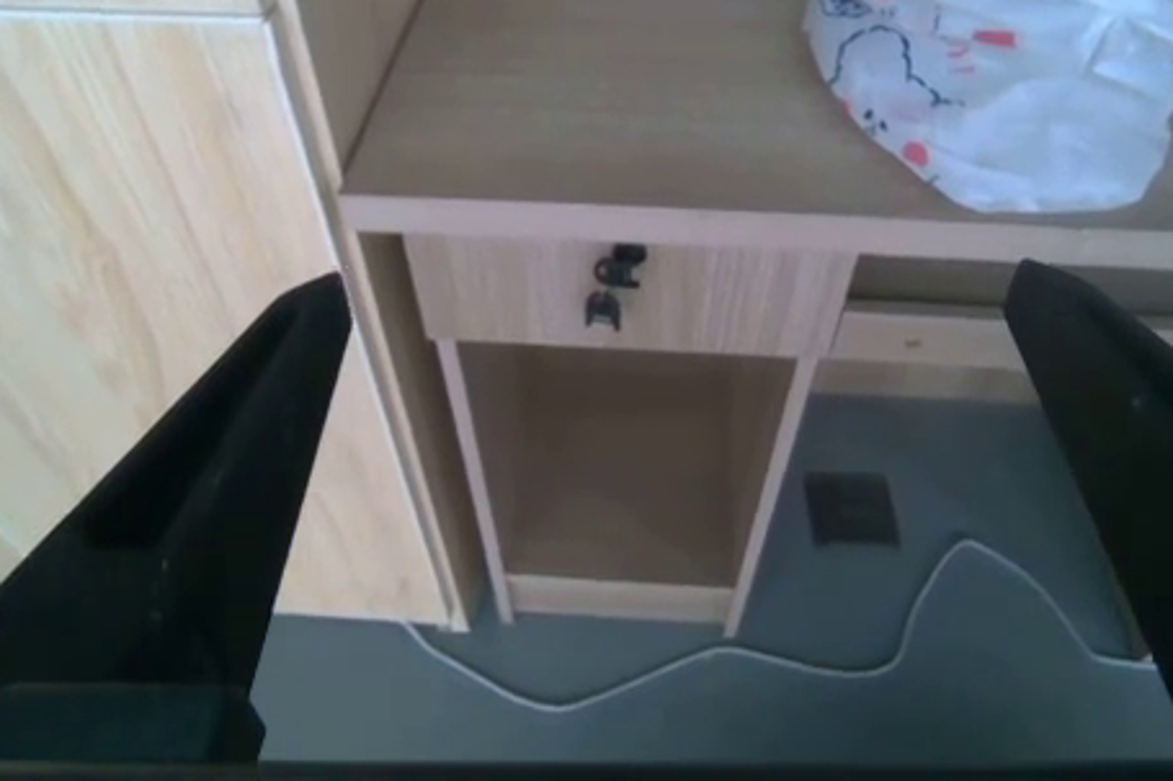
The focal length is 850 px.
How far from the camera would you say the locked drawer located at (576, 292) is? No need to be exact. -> Approximately 21 in
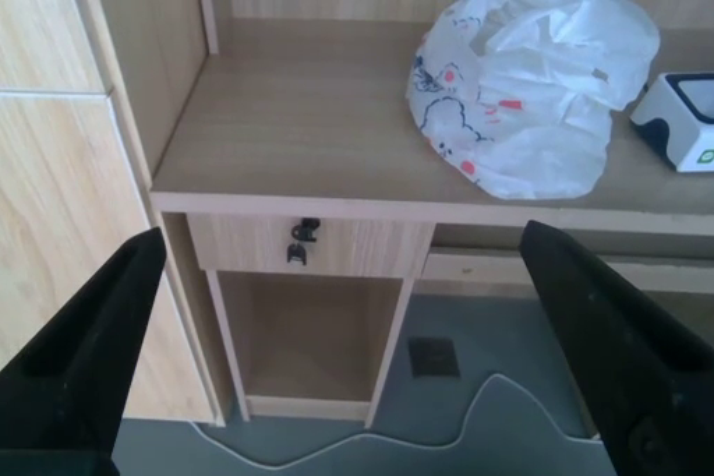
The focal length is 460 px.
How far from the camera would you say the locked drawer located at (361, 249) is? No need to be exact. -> Approximately 21 in
